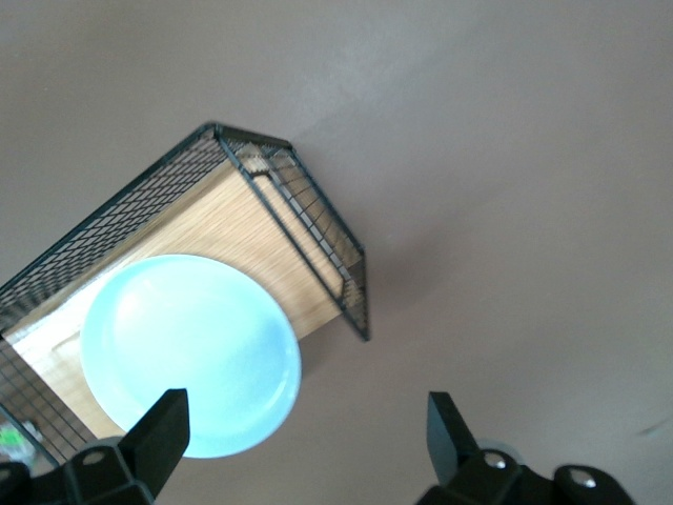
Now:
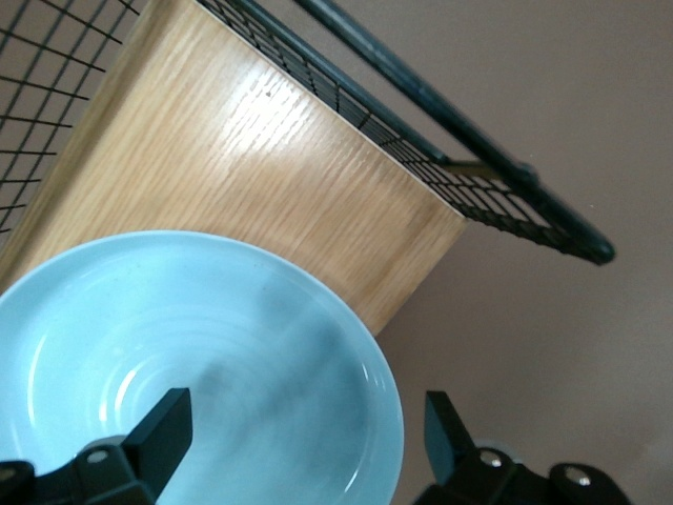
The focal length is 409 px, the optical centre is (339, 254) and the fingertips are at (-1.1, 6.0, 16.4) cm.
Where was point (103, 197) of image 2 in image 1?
[187, 229]
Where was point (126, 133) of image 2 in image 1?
[208, 204]
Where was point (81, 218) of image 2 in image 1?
[172, 235]
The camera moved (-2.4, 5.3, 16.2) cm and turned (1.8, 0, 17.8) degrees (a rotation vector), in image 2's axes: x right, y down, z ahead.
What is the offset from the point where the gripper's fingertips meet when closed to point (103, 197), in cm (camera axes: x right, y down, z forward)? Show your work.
Match in image 1: (187, 229)
Lens distortion: small
With the camera's turn undone = (187, 229) rotated by (-1.8, 0, -17.8) degrees = (189, 289)
Parallax in y = 289 − 197 = 92 px
Pixels from centre = 289 − 254 = 35 px
Depth = (focal length × move down − pixels from centre × move ahead) / parallax = (409 × 5.3 − 35 × 16.2) / 92 = (2167.7 − 567) / 92 = 1600.7 / 92 = 17.4 cm
Right of the camera = (x − centre x) × depth / focal length = (103 − 339) × 17.4 / 409 = -10.0 cm
Down from the camera = (y − centre y) × depth / focal length = (197 − 254) × 17.4 / 409 = -2.4 cm
From the fingertips = (right, down, depth) − fingertips = (-10.0, -2.4, 17.4) − (-1.1, 6.0, 16.4) = (-8.9, -8.4, 1.0) cm
Between the fingers? no
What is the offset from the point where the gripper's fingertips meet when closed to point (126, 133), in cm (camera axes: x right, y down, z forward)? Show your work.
Match in image 1: (208, 204)
Lens distortion: small
With the camera's turn undone = (208, 204) rotated by (-1.8, 0, -17.8) degrees = (201, 259)
Parallax in y = 259 − 133 = 126 px
Pixels from centre = 259 − 254 = 5 px
Depth = (focal length × move down − pixels from centre × move ahead) / parallax = (409 × 5.3 − 5 × 16.2) / 126 = (2167.7 − 81) / 126 = 2086.7 / 126 = 16.6 cm
Right of the camera = (x − centre x) × depth / focal length = (126 − 339) × 16.6 / 409 = -8.6 cm
Down from the camera = (y − centre y) × depth / focal length = (133 − 254) × 16.6 / 409 = -4.9 cm
From the fingertips = (right, down, depth) − fingertips = (-8.6, -4.9, 16.6) − (-1.1, 6.0, 16.4) = (-7.5, -10.9, 0.2) cm
Between the fingers? no
